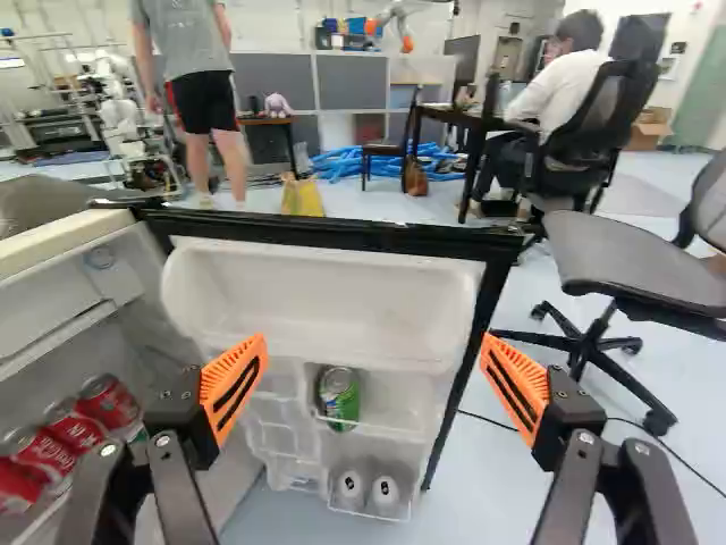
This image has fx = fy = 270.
(1) If you covered the half of the photo that doesn't show the fridge located at (x=134, y=292), which half would stay visible, left or right?
Solution: left
(2) Suppose the frame gets spun around a half turn. Would the red can located at (x=107, y=402) then be to the left or right of the green can located at (x=338, y=392)?
Solution: right
(3) To blur out the fridge located at (x=134, y=292) for privacy, which half of the image should I blur, right or left?
Solution: left
(4) Which appears later when sweeping across the photo from left to right, the green can located at (x=338, y=392) or the red can located at (x=107, y=402)?
Solution: the green can
